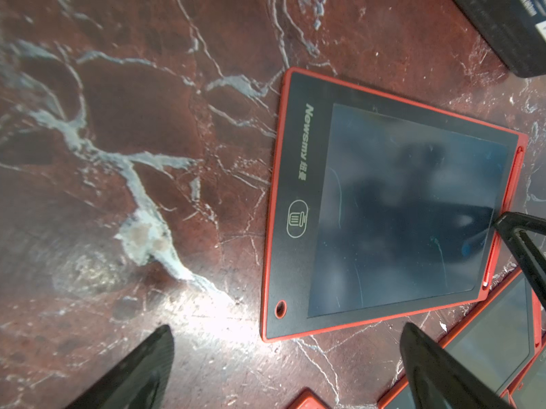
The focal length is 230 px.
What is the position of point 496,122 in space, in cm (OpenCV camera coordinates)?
(17.8, -6.1, 17.2)

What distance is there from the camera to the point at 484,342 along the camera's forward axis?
22.2 cm

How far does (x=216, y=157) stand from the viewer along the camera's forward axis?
11.3 cm

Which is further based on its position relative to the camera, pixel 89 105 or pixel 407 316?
pixel 407 316

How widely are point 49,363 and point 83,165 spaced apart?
84mm

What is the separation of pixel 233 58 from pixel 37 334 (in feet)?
0.465

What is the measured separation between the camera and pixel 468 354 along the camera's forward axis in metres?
0.215

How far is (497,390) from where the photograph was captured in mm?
252

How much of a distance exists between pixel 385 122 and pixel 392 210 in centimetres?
5.4

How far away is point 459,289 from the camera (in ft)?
0.625

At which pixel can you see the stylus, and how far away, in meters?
[512, 179], 0.185 meters

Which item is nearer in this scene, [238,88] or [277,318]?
[238,88]

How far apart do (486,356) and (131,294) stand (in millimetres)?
333

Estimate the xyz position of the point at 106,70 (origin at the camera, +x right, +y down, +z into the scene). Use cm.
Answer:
(-6.5, -5.0, 9.4)

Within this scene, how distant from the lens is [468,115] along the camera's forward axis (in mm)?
161

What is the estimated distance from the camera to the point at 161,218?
0.111 meters

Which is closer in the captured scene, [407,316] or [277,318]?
[277,318]

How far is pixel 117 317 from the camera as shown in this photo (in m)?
0.113
